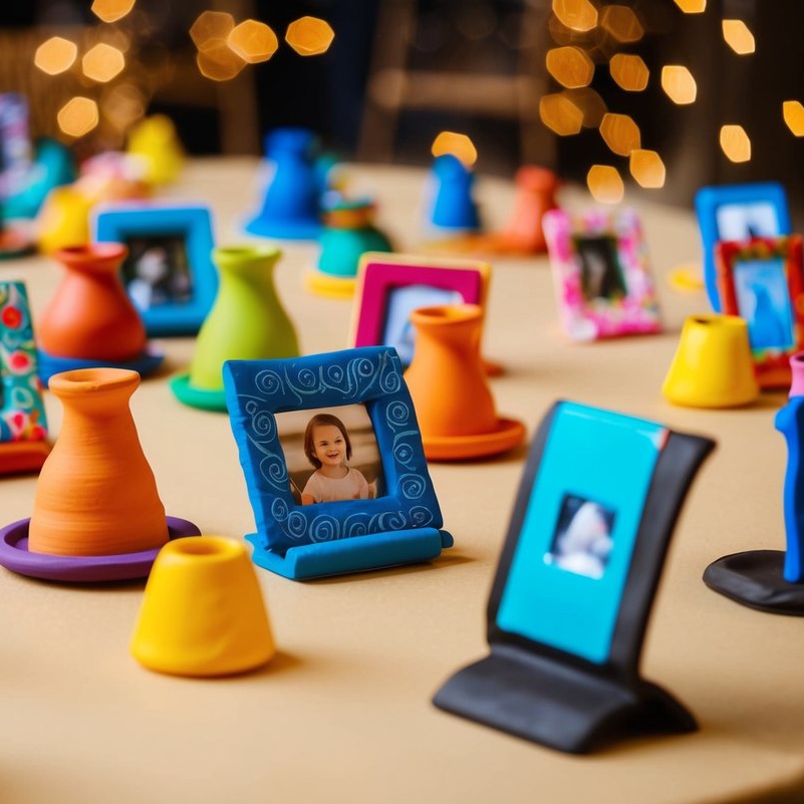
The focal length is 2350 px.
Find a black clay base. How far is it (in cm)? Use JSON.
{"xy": [558, 702], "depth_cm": 86.1}
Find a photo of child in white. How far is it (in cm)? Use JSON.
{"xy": [330, 454], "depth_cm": 102.2}
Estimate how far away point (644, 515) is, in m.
0.864
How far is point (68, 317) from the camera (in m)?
1.320
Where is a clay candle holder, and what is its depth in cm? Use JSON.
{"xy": [92, 493], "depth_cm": 99.9}
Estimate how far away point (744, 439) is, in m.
1.194
